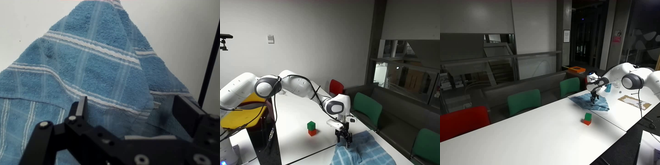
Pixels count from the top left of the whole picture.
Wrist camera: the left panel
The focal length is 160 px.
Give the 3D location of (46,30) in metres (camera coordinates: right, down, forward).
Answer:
(-0.104, -0.086, 0.250)

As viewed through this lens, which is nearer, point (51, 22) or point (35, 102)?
point (51, 22)

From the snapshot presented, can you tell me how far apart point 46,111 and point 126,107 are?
0.16m

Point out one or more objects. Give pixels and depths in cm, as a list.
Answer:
- blue towel (82, 76): 18.3 cm
- joint (214, 53): 20.7 cm

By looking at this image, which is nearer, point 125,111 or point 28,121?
point 125,111

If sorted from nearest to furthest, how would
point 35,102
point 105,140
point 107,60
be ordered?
point 105,140, point 107,60, point 35,102

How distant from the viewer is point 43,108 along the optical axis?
268 mm

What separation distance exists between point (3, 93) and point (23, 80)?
5.3 centimetres

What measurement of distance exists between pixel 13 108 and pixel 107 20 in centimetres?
23.8

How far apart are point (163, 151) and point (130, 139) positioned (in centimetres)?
1.7

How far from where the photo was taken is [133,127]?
210 millimetres

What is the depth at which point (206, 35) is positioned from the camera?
20.6 centimetres

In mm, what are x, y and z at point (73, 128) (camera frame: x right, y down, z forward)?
(-24, 30, 103)

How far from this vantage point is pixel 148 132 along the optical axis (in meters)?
0.23

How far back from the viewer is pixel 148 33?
21.8 cm

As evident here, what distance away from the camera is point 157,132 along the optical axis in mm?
227

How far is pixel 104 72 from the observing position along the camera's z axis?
175mm

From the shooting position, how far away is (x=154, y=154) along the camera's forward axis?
7.7cm
